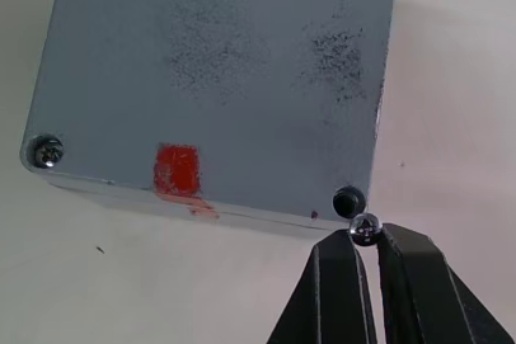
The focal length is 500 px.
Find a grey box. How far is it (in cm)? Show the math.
Location: (211, 75)
Opposite edges: (46, 41), (381, 85)
Span in pixels = sqrt((381 - 46)**2 + (85 - 41)**2) = 338 px
Real span ~ 7.8 cm
Depth = focal length * real span / span in pixels = 500 * 7.8 / 338 = 11.5 cm
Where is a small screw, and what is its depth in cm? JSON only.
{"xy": [47, 151], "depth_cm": 11.0}
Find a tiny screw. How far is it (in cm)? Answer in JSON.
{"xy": [364, 227], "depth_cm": 10.6}
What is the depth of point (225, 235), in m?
0.163
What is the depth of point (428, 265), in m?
0.078
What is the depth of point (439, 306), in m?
0.070
